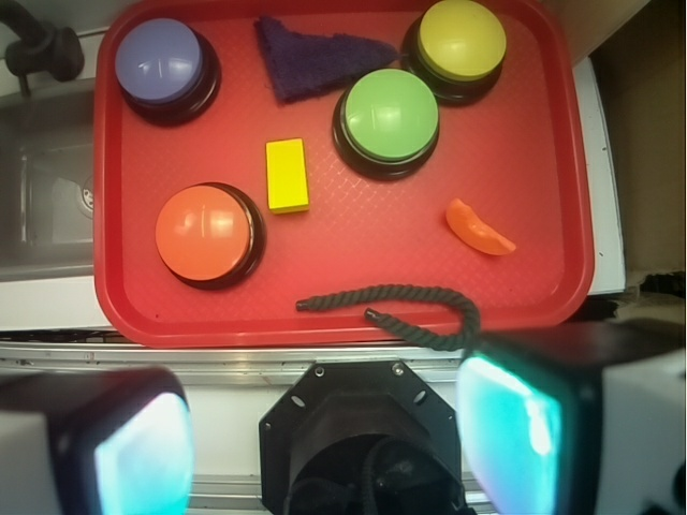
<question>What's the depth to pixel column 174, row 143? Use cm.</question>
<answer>30.1 cm.</answer>
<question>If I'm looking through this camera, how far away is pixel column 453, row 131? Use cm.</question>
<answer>29.8 cm.</answer>
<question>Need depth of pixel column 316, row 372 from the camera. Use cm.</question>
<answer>27.5 cm.</answer>
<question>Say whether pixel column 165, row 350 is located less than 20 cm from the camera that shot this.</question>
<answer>No.</answer>
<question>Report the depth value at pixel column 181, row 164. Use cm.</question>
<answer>30.0 cm.</answer>
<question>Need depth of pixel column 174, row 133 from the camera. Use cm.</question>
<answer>30.2 cm.</answer>
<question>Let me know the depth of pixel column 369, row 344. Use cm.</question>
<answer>28.8 cm.</answer>
